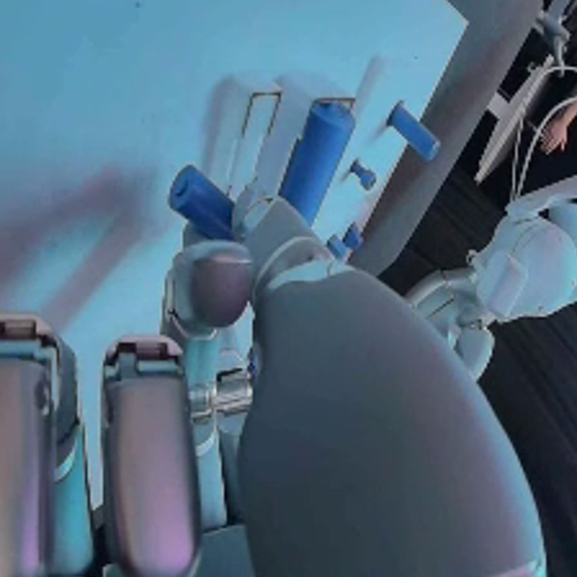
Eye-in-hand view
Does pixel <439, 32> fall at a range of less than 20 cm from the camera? no
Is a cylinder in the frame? yes
